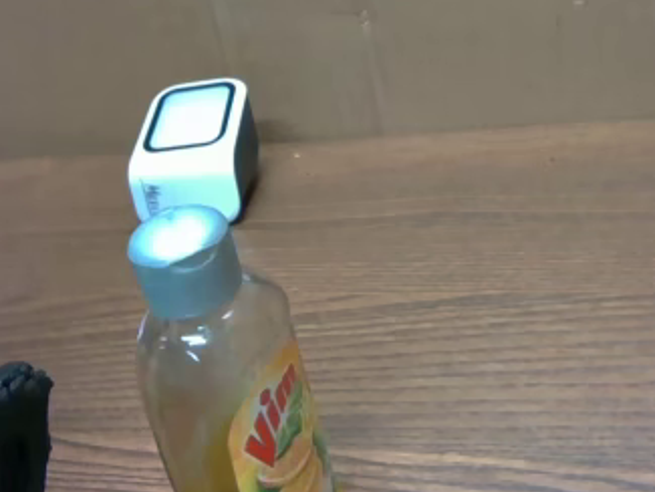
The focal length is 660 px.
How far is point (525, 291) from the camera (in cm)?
40.5
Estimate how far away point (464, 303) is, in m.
0.404
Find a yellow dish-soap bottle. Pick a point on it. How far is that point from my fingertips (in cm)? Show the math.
Where the fingertips would meet: at (387, 401), depth ≈ 9.5 cm
Yellow dish-soap bottle: at (218, 355), depth ≈ 21.2 cm
Ahead = object depth - fingertip depth = 21.2 - 9.5 = 11.7 cm
Right of the fingertips ≈ -5.5 cm
Down from the fingertips ≈ 2.8 cm
Straight-line distance = √(ahead² + right² + down²) = √(11.7² + (-5.5)² + 2.8²) = 13.2 cm
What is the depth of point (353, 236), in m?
0.494
